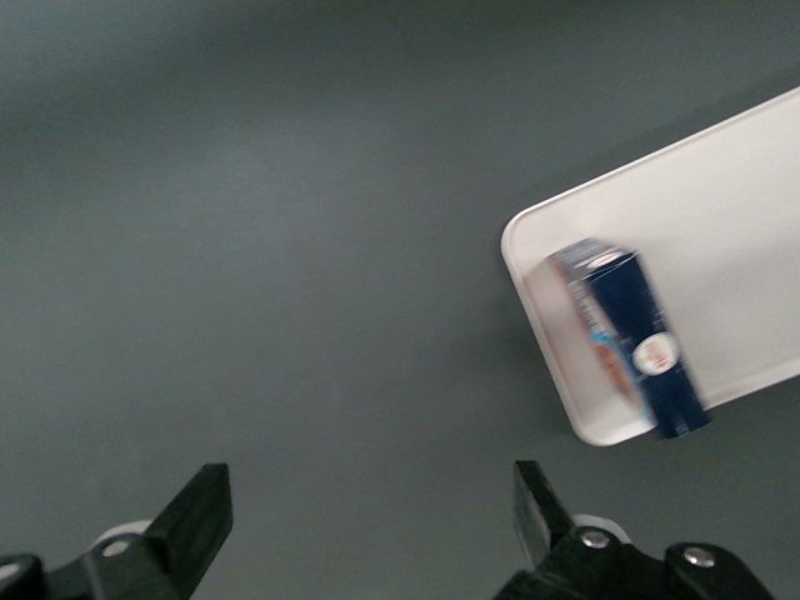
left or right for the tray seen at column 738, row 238 From the hand's current position, the tray seen at column 738, row 238 is to the right.
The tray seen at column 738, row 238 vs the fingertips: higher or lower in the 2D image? In the 2D image, the tray seen at column 738, row 238 appears higher than the fingertips.
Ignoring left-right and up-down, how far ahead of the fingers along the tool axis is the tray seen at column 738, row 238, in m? The along-axis distance from the fingertips to the tray seen at column 738, row 238 works out to 0.294 m.
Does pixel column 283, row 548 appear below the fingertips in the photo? Yes.
